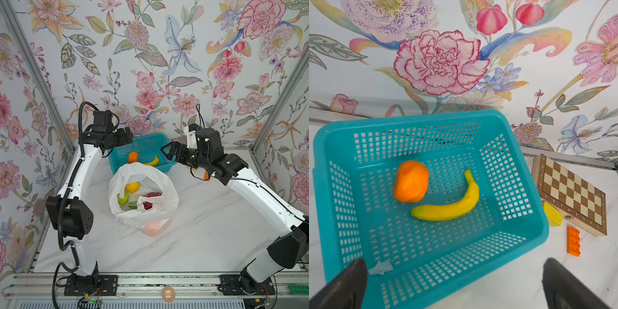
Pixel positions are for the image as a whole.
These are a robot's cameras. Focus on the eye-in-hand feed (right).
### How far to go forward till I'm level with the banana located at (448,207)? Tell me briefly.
Around 23.9 cm to go.

